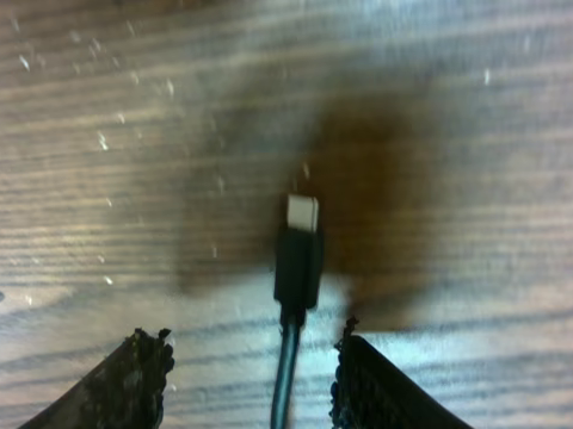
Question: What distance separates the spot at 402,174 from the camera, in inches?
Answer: about 3.7 in

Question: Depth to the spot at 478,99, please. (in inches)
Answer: about 3.4 in

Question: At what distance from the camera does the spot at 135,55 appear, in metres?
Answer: about 0.093 m

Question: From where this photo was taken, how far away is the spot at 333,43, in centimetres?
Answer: about 8.7 cm

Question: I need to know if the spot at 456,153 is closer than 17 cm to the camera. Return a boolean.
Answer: true

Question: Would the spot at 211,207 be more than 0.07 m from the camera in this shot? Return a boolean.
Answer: true

